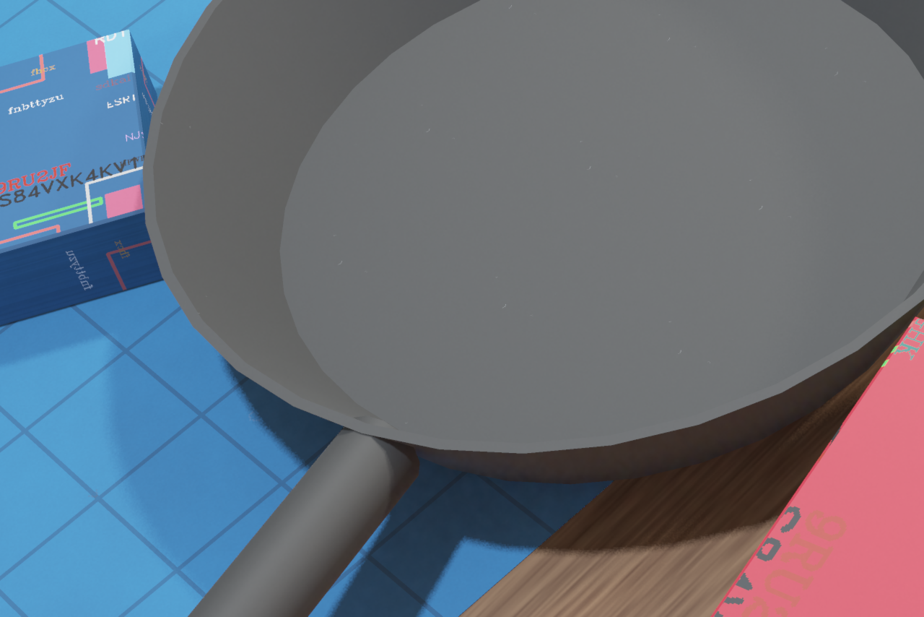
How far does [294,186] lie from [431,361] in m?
0.083

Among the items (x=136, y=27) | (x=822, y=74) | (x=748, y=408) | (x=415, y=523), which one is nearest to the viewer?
(x=748, y=408)

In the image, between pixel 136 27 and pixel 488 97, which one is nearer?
pixel 488 97

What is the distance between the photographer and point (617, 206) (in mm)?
736

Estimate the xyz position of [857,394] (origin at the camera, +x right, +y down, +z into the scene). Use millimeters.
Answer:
(100, 22, 682)

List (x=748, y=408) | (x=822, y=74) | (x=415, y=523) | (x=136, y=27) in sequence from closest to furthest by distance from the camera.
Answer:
(x=748, y=408), (x=415, y=523), (x=822, y=74), (x=136, y=27)

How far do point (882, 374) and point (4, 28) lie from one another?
458 millimetres

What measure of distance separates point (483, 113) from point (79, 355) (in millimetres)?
133

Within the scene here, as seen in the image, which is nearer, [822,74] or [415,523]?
[415,523]

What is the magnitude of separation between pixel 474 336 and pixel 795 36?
0.435 ft

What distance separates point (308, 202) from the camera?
763 millimetres

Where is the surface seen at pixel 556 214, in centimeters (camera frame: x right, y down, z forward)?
(2.6, -2.6, 73.9)

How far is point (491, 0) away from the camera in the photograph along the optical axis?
2.629 feet

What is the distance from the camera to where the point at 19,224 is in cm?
74.8

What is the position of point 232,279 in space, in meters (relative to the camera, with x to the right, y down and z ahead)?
(-0.062, -0.008, 0.723)

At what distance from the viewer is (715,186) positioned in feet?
2.404

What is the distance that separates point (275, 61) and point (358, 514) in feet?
0.604

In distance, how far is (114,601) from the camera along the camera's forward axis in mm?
691

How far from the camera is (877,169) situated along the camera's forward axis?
2.375 ft

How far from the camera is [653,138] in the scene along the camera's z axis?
29.52 inches

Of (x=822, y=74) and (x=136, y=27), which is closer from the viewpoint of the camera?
(x=822, y=74)

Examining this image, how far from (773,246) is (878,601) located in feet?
0.963

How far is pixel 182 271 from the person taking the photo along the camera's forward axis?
0.704 metres
